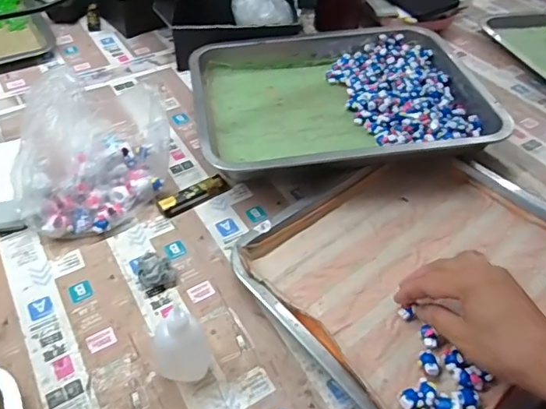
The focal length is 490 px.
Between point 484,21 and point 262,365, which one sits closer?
point 262,365

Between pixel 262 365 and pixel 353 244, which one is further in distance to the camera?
pixel 353 244

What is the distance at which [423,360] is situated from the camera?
0.425m

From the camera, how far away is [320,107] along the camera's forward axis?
64.0 cm

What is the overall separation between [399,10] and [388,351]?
51.0 centimetres

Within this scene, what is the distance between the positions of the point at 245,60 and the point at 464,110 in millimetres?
294

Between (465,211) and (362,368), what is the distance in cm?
22.3

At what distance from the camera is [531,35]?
770 millimetres

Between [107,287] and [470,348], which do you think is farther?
[107,287]

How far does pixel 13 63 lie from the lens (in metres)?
0.677

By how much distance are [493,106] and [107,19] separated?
602 millimetres

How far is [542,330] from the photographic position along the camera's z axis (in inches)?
14.48

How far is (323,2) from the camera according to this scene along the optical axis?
2.379ft

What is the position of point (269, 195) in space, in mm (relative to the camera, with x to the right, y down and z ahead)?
(-5, -13, 551)

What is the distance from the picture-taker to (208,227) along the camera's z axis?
0.512m

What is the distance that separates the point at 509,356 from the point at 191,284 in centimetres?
26.1

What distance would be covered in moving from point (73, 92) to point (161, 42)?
0.294m

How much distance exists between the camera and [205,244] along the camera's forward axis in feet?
1.633

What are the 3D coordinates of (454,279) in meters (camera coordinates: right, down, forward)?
(0.141, 0.056, 0.403)

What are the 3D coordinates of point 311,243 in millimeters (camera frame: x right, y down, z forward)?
(38, 37, 510)

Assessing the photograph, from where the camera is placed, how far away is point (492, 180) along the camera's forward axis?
1.849 ft

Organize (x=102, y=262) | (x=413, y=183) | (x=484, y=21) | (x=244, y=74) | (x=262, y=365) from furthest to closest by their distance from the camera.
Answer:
1. (x=484, y=21)
2. (x=244, y=74)
3. (x=413, y=183)
4. (x=102, y=262)
5. (x=262, y=365)

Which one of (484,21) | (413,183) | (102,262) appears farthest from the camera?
(484,21)
